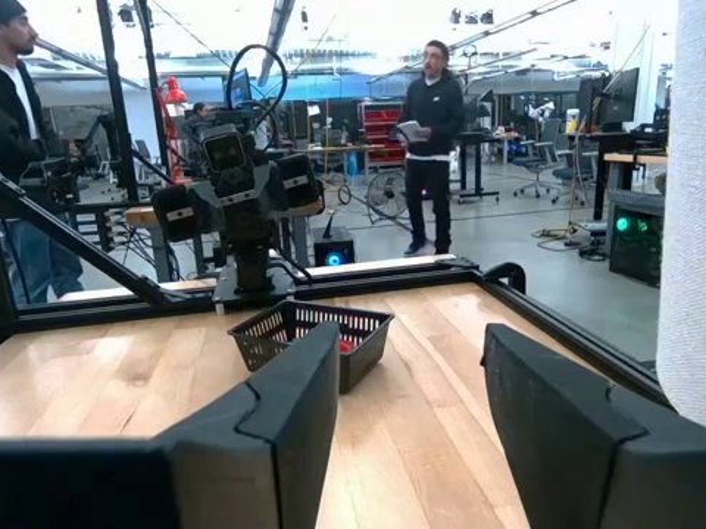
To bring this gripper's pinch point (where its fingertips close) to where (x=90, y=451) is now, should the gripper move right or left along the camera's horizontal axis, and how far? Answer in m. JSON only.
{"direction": "left", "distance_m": 0.034}

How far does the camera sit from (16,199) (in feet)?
2.227

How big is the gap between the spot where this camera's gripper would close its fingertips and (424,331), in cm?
52.7

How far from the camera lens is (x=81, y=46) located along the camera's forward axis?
3.761 m

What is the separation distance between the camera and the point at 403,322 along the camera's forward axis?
2.175 ft

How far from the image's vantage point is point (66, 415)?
1.590 ft

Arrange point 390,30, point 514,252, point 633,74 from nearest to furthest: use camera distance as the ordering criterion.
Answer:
point 633,74, point 514,252, point 390,30

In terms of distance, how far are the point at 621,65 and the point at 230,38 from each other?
3.314 m

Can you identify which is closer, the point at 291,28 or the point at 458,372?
the point at 458,372

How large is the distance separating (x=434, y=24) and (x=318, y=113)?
1436mm

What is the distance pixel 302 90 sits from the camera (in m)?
4.672

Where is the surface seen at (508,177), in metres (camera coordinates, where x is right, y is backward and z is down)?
(1.822, -5.524, -1.024)

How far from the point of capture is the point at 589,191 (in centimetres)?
451.2

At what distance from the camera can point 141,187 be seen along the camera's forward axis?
2218 mm

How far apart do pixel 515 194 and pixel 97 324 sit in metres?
5.236

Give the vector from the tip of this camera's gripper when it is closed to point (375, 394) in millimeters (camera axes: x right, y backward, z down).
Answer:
(9, -375, 113)

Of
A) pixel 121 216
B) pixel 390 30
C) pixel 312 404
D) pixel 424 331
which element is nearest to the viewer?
pixel 312 404

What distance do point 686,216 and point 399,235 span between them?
401.1 centimetres

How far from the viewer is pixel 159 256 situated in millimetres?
2014

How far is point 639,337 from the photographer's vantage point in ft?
7.889

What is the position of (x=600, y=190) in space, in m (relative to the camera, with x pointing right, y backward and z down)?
(2.031, -3.817, -0.608)

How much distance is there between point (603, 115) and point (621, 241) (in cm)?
95.1

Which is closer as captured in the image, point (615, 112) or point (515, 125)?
point (615, 112)

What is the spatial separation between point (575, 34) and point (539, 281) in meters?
2.895

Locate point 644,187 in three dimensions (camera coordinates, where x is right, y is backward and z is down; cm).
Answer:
(223.1, -353.8, -58.9)

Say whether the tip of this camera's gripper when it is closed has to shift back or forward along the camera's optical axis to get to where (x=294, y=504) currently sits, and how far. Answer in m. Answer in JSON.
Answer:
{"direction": "back", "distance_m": 0.040}
